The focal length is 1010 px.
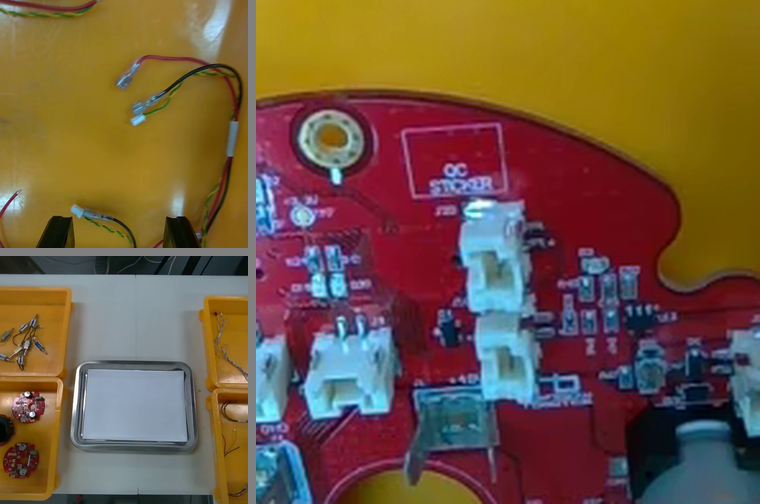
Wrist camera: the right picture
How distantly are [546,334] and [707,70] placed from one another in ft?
0.108

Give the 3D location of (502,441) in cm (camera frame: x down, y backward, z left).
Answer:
(2.1, -11.5, 0.0)

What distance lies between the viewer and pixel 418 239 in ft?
0.335

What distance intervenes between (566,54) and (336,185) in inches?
1.10

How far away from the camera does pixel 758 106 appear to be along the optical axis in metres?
0.107

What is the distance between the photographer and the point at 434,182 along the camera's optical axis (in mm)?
99

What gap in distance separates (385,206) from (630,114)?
2.9cm

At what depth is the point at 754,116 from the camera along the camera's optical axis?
4.24 inches

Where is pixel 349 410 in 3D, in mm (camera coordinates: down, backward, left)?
(17, -112, 17)

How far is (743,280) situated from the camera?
103 mm

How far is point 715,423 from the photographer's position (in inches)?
4.26

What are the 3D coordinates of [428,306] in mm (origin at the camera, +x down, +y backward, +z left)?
(5, -106, 8)

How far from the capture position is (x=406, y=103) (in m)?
0.095

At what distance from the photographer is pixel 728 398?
0.109 m

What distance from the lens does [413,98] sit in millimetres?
96
